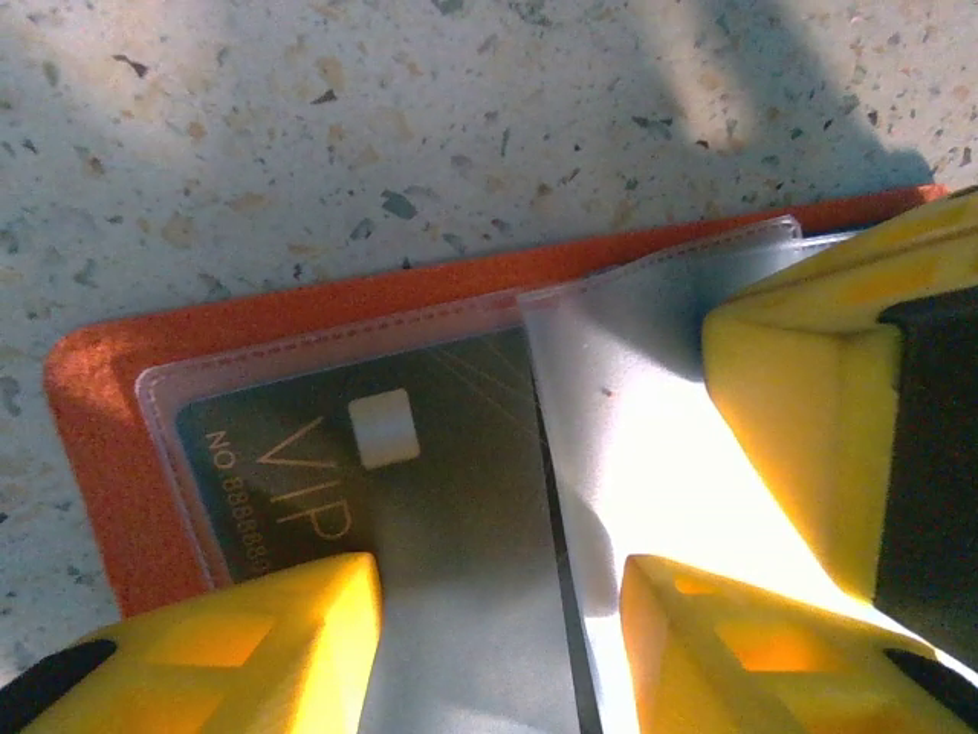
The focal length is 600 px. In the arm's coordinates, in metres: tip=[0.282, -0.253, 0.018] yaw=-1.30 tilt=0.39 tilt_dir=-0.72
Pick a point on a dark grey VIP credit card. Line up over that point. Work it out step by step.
Dark grey VIP credit card: pixel (382, 459)
Going straight down, the gripper lands at: (488, 570)
Gap right in the image ≈ -0.016 m
Gap up in the image ≈ 0.021 m
Image right, in the arm's axes = (cos(yaw), sin(yaw)) = (cos(-1.30), sin(-1.30)) = (0.267, -0.964)
Image up, in the arm's axes = (-sin(yaw), cos(yaw)) = (0.964, 0.267)
Move = gap right × image right + gap up × image up = -0.016 × (0.267, -0.964) + 0.021 × (0.964, 0.267) = (0.016, 0.021) m
New position = tip + move = (0.282, -0.253) + (0.016, 0.021) = (0.298, -0.232) m
Length of the move = √(0.016² + 0.021²) = 0.026 m
Lined up already (within 0.02 m)? 0.026 ≥ 0.02, so no
